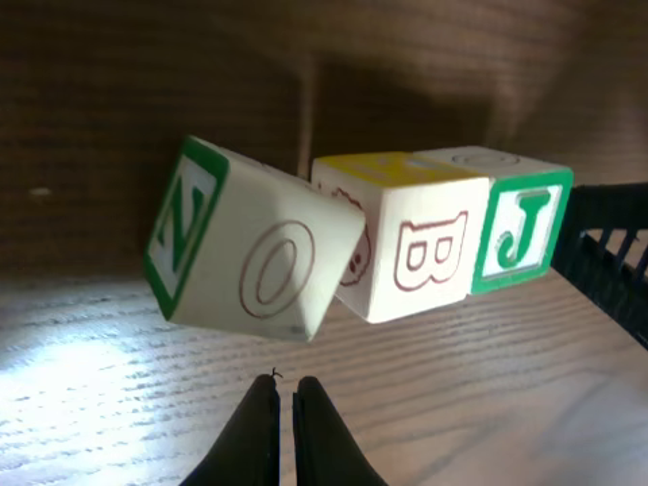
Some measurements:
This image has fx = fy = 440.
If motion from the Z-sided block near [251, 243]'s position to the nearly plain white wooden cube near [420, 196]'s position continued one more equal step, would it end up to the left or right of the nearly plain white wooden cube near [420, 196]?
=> Right
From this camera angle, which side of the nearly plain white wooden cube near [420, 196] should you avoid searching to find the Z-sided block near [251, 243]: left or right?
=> Right
